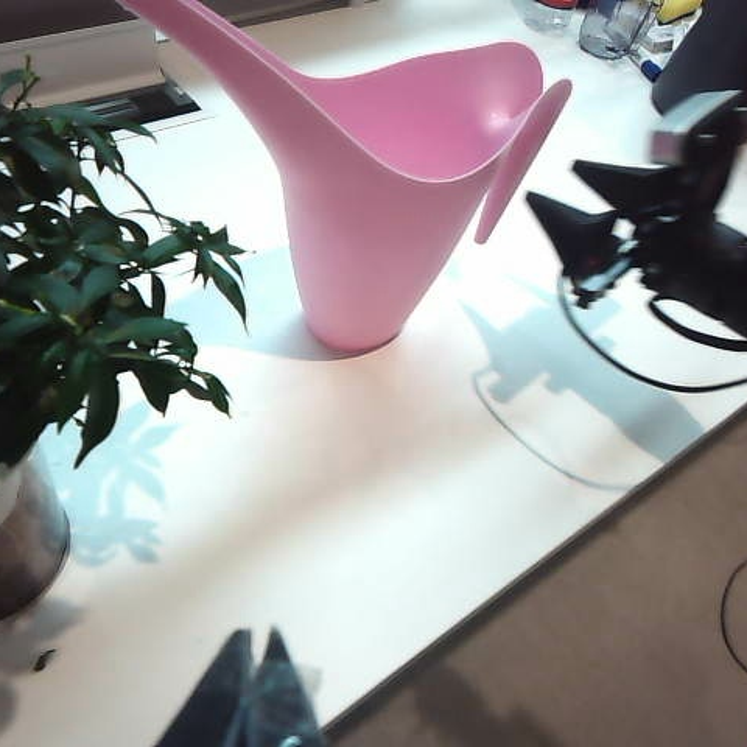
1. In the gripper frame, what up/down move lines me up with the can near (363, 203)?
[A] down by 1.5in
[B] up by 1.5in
A
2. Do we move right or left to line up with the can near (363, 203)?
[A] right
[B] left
A
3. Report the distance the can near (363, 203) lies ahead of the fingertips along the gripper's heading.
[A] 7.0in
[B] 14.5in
B
